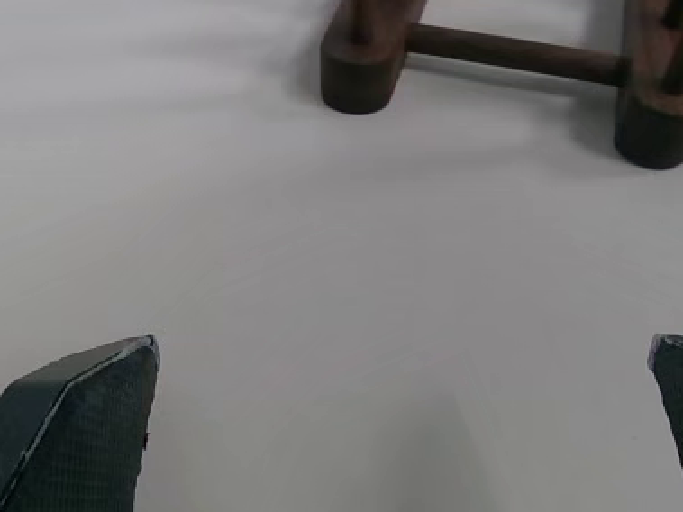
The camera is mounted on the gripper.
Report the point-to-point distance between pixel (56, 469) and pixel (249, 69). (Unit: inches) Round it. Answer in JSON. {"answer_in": 8}
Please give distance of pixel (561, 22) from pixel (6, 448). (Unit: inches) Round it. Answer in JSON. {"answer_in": 11}
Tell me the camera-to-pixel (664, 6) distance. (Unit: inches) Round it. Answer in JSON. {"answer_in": 10}
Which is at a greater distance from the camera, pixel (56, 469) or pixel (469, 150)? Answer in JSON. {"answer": "pixel (469, 150)"}
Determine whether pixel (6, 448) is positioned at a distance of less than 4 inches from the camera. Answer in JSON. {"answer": true}
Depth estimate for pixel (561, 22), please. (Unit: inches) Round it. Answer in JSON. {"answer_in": 11}
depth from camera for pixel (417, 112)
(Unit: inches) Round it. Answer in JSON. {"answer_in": 10}
